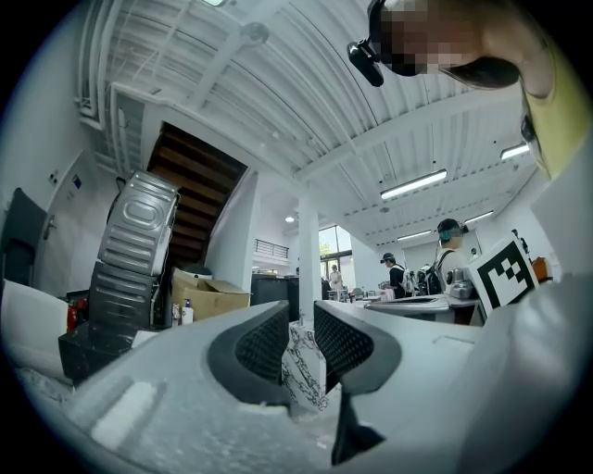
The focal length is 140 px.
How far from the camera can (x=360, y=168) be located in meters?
2.085

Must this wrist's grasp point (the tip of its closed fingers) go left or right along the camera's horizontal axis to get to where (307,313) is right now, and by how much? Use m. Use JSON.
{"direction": "right", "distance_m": 0.101}

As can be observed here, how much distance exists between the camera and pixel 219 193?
1.996 metres

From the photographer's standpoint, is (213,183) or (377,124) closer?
(377,124)

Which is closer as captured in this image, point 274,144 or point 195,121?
point 195,121

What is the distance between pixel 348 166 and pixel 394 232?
3558 millimetres

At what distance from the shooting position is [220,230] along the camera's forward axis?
2.358m

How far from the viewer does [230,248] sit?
5.789 ft

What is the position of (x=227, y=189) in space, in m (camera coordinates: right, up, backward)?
(-1.112, 0.712, -1.989)

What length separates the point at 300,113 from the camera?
50.99 inches

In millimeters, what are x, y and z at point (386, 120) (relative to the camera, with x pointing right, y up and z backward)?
(1094, 1425, -1282)

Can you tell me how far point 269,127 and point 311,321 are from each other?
92.84 inches

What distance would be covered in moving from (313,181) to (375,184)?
1.094 meters

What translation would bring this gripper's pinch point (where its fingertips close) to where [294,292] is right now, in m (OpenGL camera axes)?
(-0.079, -0.813, -1.915)

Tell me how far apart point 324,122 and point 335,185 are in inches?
48.07

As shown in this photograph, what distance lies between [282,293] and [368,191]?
246.5cm

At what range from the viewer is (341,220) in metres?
3.373

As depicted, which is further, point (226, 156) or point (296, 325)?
point (226, 156)

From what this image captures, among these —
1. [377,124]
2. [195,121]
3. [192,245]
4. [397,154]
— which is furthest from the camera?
[192,245]

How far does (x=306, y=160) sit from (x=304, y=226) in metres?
1.013

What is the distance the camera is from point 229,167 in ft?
5.705

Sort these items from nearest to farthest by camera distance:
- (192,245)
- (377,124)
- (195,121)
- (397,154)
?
(195,121) < (377,124) < (397,154) < (192,245)

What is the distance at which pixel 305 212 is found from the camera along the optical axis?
2240 mm

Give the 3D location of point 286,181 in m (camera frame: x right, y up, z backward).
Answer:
(-0.182, 0.802, -2.032)

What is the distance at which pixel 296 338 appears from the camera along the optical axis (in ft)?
3.559

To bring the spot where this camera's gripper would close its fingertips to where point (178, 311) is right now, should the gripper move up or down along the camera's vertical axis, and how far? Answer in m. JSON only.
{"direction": "down", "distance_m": 0.435}

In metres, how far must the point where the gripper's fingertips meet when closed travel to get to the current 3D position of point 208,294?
1.053
